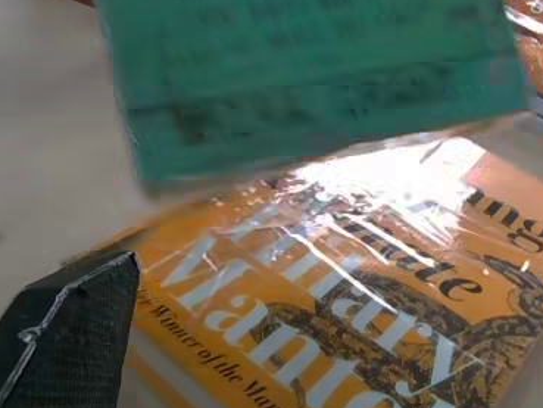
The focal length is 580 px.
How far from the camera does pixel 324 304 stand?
0.653 ft

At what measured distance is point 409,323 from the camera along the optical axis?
19.9 centimetres

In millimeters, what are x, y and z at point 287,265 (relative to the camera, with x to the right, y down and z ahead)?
(6, 22, 210)

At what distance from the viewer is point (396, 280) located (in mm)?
214

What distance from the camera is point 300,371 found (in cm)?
18.1

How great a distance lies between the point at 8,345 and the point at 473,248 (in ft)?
0.675

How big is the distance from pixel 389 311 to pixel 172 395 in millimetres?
78

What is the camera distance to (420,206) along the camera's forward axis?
0.256m

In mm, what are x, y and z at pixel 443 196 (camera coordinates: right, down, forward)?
(80, -3, 267)

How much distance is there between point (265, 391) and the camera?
17.6 cm

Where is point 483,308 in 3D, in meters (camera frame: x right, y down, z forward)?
(0.078, 0.039, 0.211)

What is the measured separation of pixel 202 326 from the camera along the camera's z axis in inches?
7.43

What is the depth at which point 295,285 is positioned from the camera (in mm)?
203

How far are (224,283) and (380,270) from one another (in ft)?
0.195

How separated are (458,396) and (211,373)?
7.8 centimetres

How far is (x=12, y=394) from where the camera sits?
6.3cm

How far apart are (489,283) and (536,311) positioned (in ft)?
0.065

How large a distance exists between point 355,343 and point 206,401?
0.051 meters
